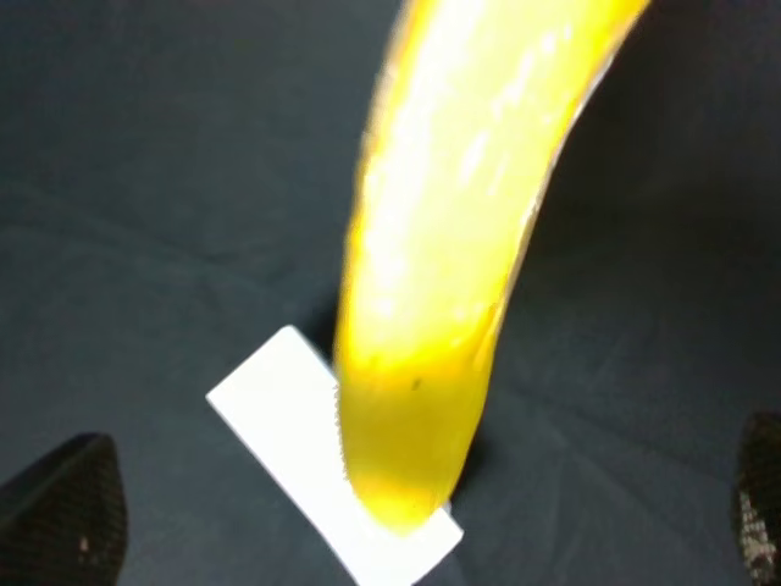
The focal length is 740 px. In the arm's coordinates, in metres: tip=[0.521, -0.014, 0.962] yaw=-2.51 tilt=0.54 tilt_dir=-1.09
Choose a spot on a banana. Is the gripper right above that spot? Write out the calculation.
Banana: pixel (410, 320)
Spot straight below the gripper: (402, 464)
Offset right in the picture ≈ 0.000 m
Offset up in the picture ≈ 0.027 m
Picture right, in the arm's axes = (cos(yaw), sin(yaw)) = (cos(-2.51), sin(-2.51)) = (-0.807, -0.590)
Picture up, in the arm's axes = (-sin(yaw), cos(yaw)) = (0.590, -0.807)
Move = offset right × picture right + offset up × picture up = 0.000 × (-0.807, -0.590) + 0.027 × (0.590, -0.807) = (0.016, -0.022) m
New position = tip + move = (0.521, -0.014) + (0.016, -0.022) = (0.537, -0.036) m
Distance to move = √(0.016² + (-0.022)²) = 0.027 m
Lined up (within 0.02 m)? 0.027 ≥ 0.02, so no
